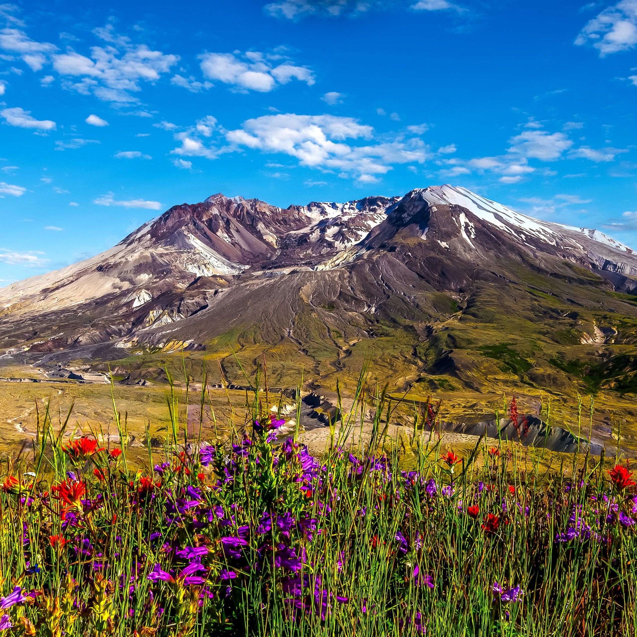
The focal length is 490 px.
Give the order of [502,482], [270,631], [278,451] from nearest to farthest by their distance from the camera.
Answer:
[270,631] < [278,451] < [502,482]

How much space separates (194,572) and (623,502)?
355 centimetres

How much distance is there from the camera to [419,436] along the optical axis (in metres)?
3.41

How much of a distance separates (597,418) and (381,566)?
7507cm

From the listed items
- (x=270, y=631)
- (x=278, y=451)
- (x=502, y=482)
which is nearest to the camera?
(x=270, y=631)

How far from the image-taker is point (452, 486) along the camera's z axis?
3.70 m

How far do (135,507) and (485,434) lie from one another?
97.4 inches

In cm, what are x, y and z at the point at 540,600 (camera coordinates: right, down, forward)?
(127, 161, 281)

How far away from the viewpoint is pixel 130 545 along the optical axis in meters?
2.77

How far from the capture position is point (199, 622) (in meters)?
2.60

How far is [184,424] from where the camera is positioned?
3.58 metres

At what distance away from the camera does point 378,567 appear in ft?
9.14

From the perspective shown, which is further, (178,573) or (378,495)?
(378,495)

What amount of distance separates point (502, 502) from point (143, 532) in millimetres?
2650

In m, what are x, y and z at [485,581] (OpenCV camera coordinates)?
(0.97, 1.53, 2.85)

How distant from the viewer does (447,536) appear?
10.1 feet

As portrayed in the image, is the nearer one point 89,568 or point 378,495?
point 89,568

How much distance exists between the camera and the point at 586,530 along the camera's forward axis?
11.9ft

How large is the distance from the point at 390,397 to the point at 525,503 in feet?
4.22

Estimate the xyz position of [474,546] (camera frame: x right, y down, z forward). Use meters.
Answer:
(0.98, 1.44, 3.10)

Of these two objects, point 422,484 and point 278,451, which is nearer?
point 278,451

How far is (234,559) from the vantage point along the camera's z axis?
110 inches

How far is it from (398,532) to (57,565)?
221 cm
